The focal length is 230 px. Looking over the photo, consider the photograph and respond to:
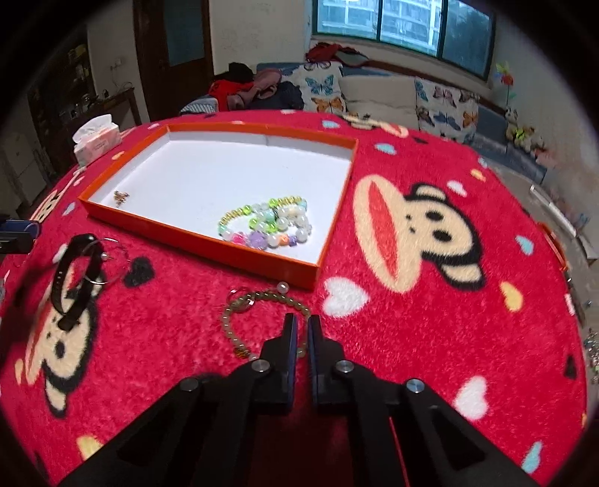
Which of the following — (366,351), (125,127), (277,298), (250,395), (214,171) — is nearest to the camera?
(250,395)

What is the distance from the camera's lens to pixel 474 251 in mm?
171

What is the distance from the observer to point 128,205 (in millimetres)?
204

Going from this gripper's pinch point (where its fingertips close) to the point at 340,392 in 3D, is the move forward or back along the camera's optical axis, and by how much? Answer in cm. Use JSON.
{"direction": "back", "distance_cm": 6.0}

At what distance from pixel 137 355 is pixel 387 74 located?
1972 millimetres

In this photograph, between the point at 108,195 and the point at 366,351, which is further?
the point at 108,195

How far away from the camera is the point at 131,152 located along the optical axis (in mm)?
235

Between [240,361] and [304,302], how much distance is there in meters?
0.056

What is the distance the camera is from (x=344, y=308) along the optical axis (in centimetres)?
14.5

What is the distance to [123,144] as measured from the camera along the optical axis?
0.352m

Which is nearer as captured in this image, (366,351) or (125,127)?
(366,351)

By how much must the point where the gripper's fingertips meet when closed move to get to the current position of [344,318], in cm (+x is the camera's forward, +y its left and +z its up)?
(1.2, -2.7, -0.1)

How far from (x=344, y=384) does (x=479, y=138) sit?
2228 millimetres

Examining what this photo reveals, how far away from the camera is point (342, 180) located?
0.231 m

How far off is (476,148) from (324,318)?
2.040 meters

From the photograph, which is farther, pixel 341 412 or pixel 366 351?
pixel 366 351

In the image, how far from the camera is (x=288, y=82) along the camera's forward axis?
1.193m

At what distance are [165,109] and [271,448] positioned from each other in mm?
2852

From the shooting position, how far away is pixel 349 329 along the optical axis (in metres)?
0.136

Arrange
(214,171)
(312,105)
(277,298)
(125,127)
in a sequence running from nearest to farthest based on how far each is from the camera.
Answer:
(277,298), (214,171), (312,105), (125,127)

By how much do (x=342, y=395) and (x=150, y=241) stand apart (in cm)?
19.5

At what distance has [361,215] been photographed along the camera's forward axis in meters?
0.201

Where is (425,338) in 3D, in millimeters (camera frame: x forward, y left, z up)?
(129, -82, -52)

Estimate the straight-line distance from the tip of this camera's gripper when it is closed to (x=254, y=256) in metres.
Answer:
0.049

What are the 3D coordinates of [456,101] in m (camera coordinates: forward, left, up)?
(1.130, -1.182, 1.197)

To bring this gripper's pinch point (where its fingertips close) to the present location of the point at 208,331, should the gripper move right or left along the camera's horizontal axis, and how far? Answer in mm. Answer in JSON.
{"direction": "left", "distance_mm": 59}

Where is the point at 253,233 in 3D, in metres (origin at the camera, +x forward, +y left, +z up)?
(0.174, 0.036, 0.019)
